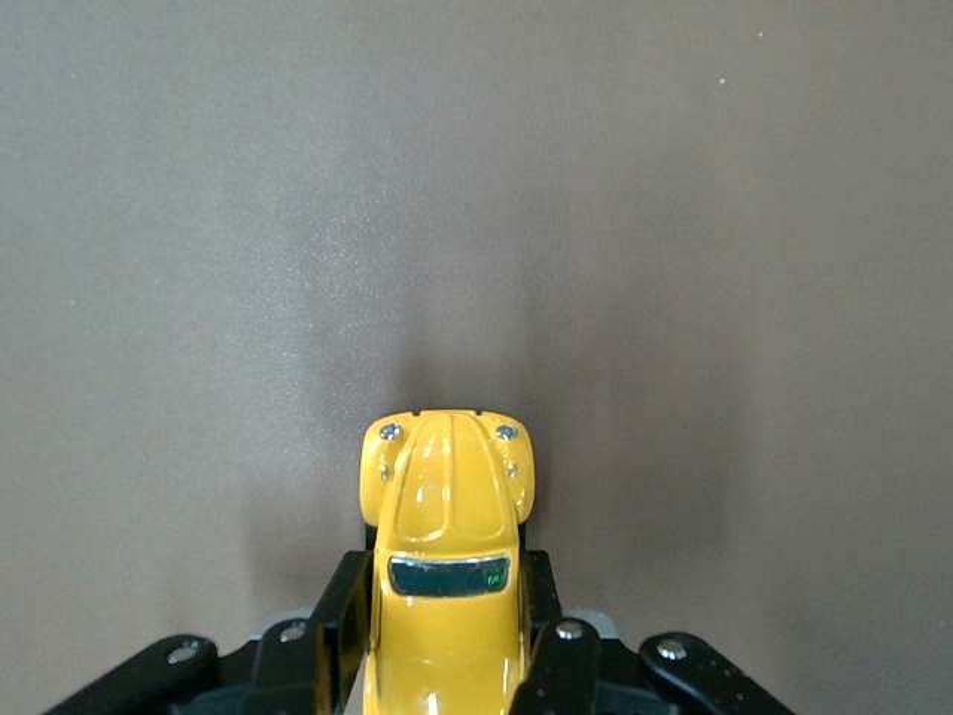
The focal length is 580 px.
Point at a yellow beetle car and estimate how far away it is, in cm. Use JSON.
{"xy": [448, 475], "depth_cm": 13.6}
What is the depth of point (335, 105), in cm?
16.4
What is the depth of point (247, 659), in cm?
11.6
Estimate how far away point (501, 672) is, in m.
0.127
